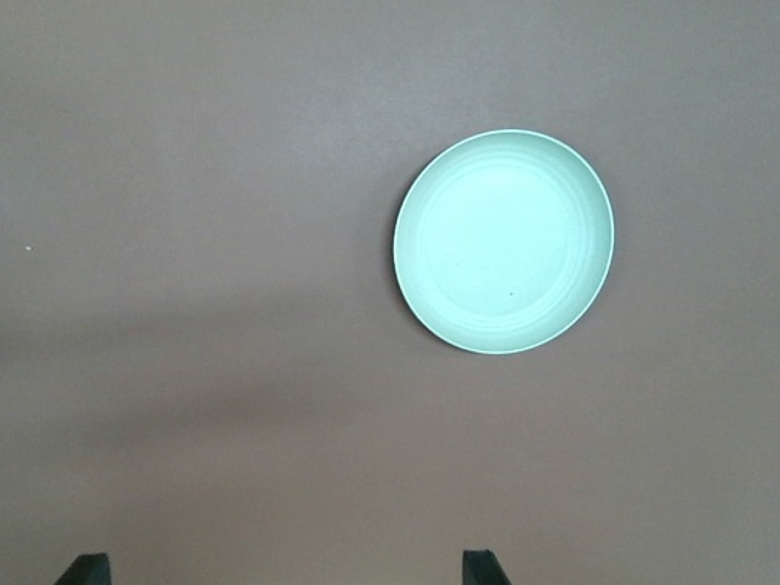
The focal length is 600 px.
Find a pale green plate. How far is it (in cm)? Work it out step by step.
Pixel: (505, 220)
Edge pixels: (503, 130), (503, 353)
Size in the image = 353 − 130 = 223 px
True size ≈ 22.7 cm
Depth = focal length × true size ÷ size in the image = 600 × 22.7 ÷ 223 = 61.1 cm
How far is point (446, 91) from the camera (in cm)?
58.1
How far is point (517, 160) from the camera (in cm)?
59.6
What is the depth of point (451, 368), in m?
0.652
